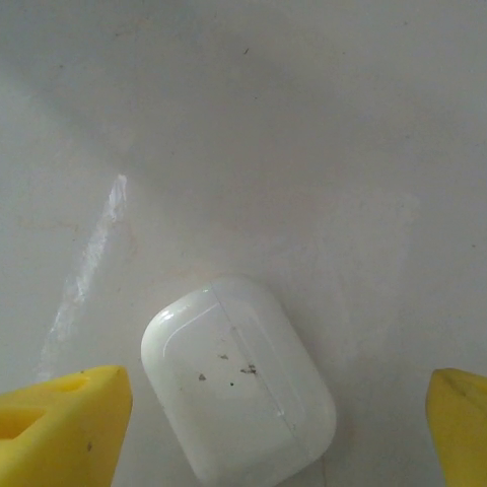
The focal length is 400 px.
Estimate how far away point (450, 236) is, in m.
0.140
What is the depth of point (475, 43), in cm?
15.9
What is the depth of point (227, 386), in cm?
12.7
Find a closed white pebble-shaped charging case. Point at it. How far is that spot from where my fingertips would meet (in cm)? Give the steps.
Where the fingertips would meet: pixel (278, 386), depth ≈ 9.4 cm
Closed white pebble-shaped charging case: pixel (238, 380), depth ≈ 12.7 cm
Forward = object depth - fingertip depth = 12.7 - 9.4 = 3.3 cm
Right of the fingertips ≈ -1.2 cm
Down from the fingertips ≈ 1.0 cm
Straight-line distance = sqrt(forward^2 + right^2 + down^2) = sqrt(3.3^2 + (-1.2)^2 + 1.0^2) = 3.7 cm
